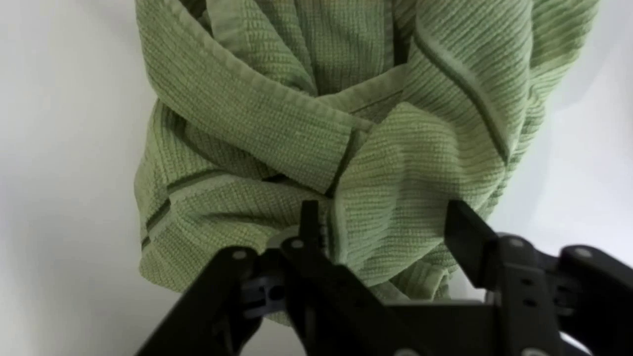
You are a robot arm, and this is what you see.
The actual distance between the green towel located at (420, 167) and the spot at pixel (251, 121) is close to 8 cm.
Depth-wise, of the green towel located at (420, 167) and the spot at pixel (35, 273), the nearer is the green towel located at (420, 167).
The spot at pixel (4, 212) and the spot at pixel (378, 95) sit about 25 cm from each other.
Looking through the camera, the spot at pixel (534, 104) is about 17 cm away.
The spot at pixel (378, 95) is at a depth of 18 cm.
